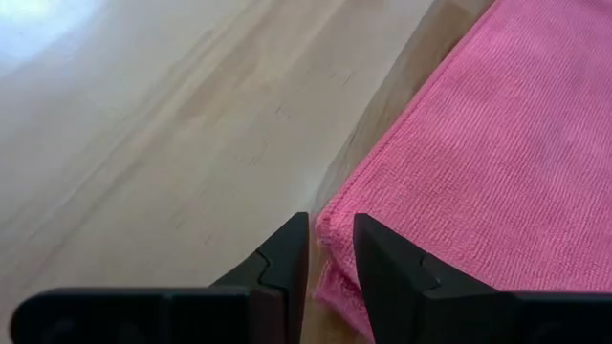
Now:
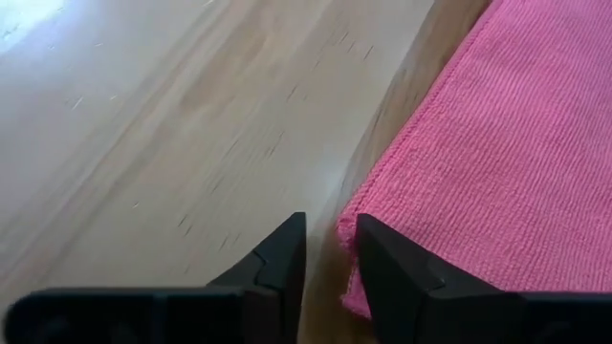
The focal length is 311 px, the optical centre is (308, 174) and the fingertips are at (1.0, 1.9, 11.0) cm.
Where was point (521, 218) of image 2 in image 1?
[475, 229]
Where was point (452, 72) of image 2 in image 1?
[423, 97]
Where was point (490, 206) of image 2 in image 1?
[448, 218]
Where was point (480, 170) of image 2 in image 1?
[441, 186]
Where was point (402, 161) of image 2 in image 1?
[374, 173]
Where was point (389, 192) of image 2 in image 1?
[361, 200]
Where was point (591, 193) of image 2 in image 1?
[538, 211]
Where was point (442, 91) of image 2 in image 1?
[413, 113]
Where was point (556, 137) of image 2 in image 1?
[509, 160]
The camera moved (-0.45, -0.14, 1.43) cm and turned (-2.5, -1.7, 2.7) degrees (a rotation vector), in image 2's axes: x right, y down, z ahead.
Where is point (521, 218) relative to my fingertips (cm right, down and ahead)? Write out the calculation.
Match in image 1: (475, 229)
Lens distortion: small
Corrected for the turn = (475, 229) rotated by (2.5, 1.7, -2.7) degrees = (488, 208)
Shift in x = 488 - 521 = -33 px
Pixels from centre = 488 - 308 = 180 px
Depth = (focal length * move right - pixels from centre * move ahead) / shift = (311 * (-0.45) - 180 * 1.43) / (-33) = (-139.95 - 257.4) / (-33) = -397.35 / (-33) = 12.0 cm
Right of the camera ~ 8.4 cm
Down from the camera ~ 1.7 cm
Offset = (right, down, depth) - fingertips = (8.4, 1.7, 12.0) - (1.0, 1.9, 11.0) = (7.4, -0.2, 1.0) cm
Between the fingers? no
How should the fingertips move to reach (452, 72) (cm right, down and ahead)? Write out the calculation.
Match in image 1: (423, 97)
Lens distortion: small, but the parallax is too slight for a reliable depth
Depth ~ 13.9 cm
Right of the camera = (x - centre x) * depth / focal length = (452 - 308) * 13.9 / 311 = 6.4 cm
Down from the camera = (y - centre y) * depth / focal length = (72 - 174) * 13.9 / 311 = -4.6 cm
Offset = (right, down, depth) - fingertips = (6.4, -4.6, 13.9) - (1.0, 1.9, 11.0) = (5.4, -6.5, 2.9) cm
Between the fingers? no
